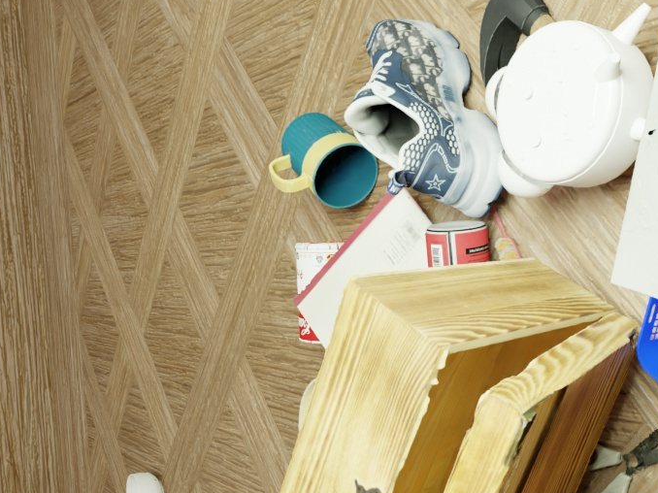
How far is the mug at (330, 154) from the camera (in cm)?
106.3
